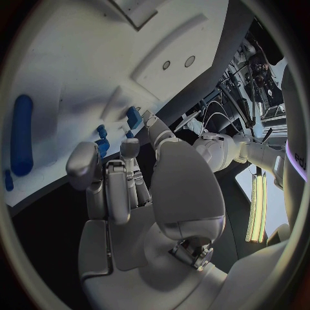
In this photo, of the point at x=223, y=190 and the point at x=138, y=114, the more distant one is the point at x=223, y=190.
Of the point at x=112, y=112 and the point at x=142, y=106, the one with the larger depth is the point at x=142, y=106.
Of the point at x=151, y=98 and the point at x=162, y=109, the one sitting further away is the point at x=162, y=109.
